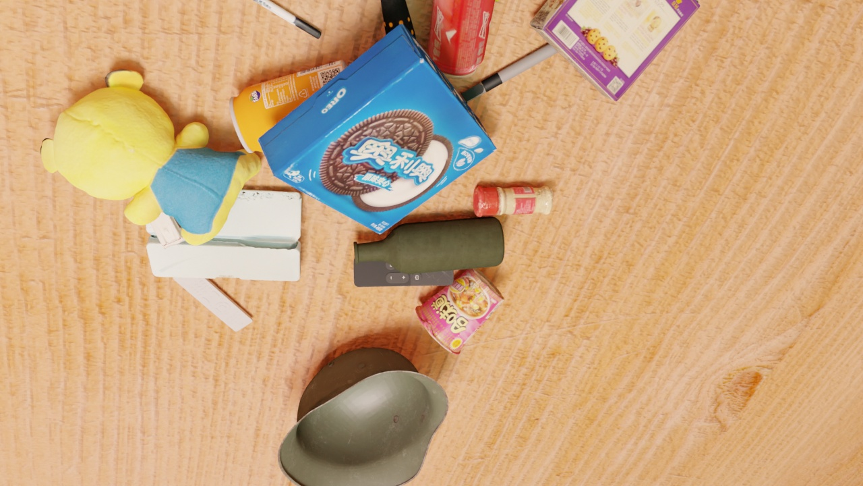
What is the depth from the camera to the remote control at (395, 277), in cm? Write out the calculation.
Edge pixels: (353, 274), (454, 274)
Physical span parallel to the image plane ~ 14.7 cm
Span in the image = 454 - 353 = 101 px
Focal length ~ 620 px
Depth = focal length * physical span / span in the image = 620 * 14.7 / 101 = 90.2 cm
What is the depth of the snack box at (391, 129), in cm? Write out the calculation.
Edge pixels: (281, 180), (432, 60)
Physical span parallel to the image plane ~ 22.4 cm
Span in the image = sqrt((432 - 281)**2 + (180 - 60)**2) = 193 px
Depth = focal length * physical span / span in the image = 620 * 22.4 / 193 = 72.0 cm
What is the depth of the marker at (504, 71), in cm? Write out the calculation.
Edge pixels: (463, 98), (553, 47)
Physical span parallel to the image plane ~ 12.9 cm
Span in the image = sqrt((553 - 463)**2 + (98 - 47)**2) = 103 px
Depth = focal length * physical span / span in the image = 620 * 12.9 / 103 = 77.7 cm
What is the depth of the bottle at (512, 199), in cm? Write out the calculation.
Edge pixels: (473, 200), (552, 200)
Physical span parallel to the image plane ~ 11.1 cm
Span in the image = 552 - 473 = 79 px
Depth = focal length * physical span / span in the image = 620 * 11.1 / 79 = 87.1 cm
